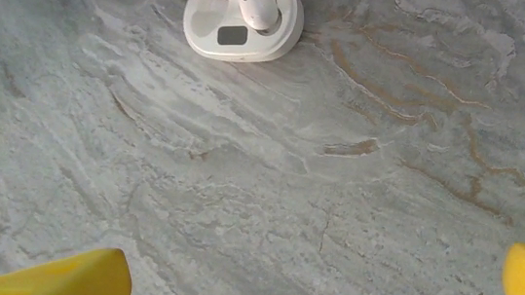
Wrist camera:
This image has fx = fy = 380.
gripper tip distance to the white charging case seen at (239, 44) (inches) = 4.3
